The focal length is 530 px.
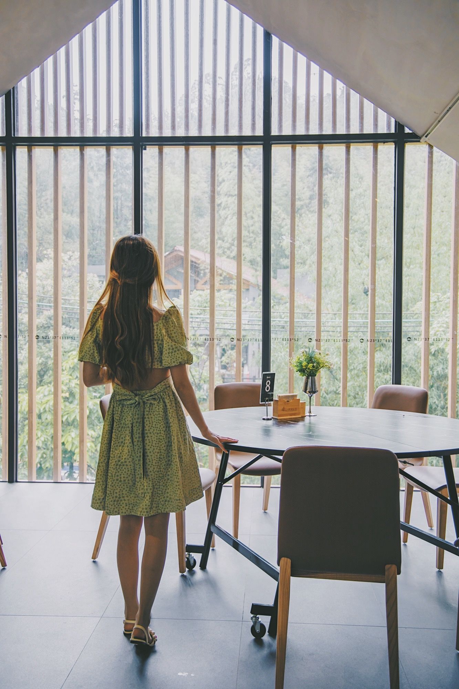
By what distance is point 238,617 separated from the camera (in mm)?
2504

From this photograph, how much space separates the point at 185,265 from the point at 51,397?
1632 millimetres

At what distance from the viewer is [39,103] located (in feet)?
14.8

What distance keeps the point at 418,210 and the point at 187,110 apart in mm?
2101

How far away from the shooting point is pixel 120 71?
4.48m

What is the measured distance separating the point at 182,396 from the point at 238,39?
3.52m

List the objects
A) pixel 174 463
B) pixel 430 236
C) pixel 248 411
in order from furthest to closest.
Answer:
1. pixel 430 236
2. pixel 248 411
3. pixel 174 463

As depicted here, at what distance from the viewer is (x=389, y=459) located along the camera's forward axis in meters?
1.81

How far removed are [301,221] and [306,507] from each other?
10.1 ft

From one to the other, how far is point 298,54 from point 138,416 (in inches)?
141

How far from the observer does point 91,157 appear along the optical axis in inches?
179

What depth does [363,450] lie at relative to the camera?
181 cm

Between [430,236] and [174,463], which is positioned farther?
[430,236]

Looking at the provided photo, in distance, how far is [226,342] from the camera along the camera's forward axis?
15.0 ft

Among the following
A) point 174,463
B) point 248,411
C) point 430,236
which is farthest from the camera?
point 430,236

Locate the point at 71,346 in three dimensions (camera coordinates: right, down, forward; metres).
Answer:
(-1.37, 0.01, 4.63)

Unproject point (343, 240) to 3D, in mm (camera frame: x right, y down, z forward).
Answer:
(951, -869, 4461)

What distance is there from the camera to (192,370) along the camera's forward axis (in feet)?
15.0

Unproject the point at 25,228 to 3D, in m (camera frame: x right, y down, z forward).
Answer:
(-1.77, -1.01, 4.62)

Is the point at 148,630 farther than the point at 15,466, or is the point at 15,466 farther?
the point at 15,466

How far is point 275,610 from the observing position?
7.79ft

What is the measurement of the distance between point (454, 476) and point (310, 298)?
2217mm

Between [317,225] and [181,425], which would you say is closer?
[181,425]
